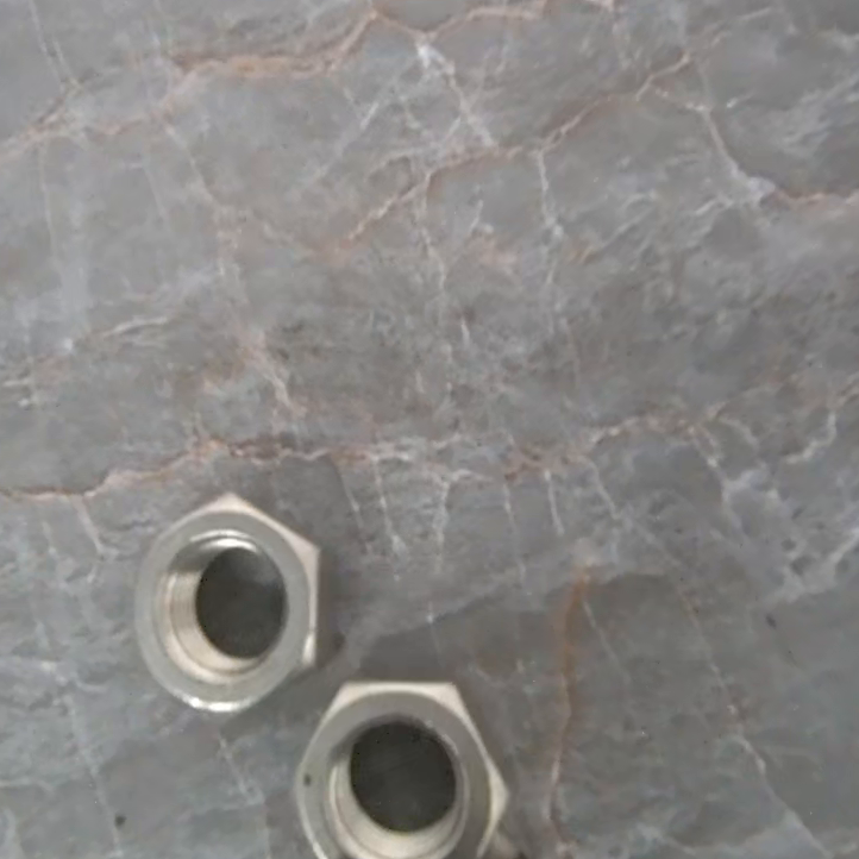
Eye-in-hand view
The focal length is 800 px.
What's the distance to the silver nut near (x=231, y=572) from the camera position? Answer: 113 millimeters
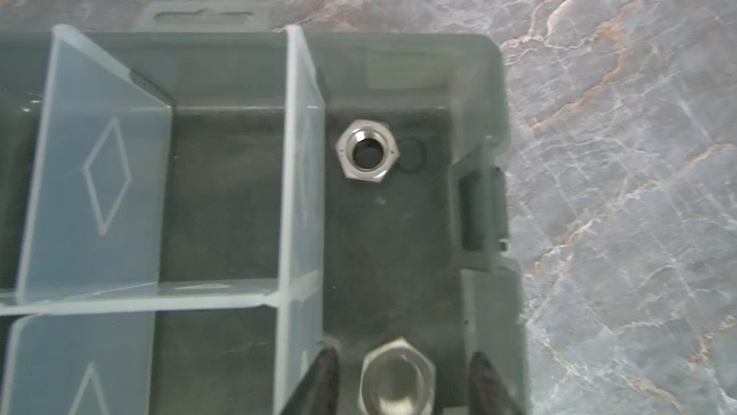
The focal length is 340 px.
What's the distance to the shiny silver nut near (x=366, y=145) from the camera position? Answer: 147 millimeters
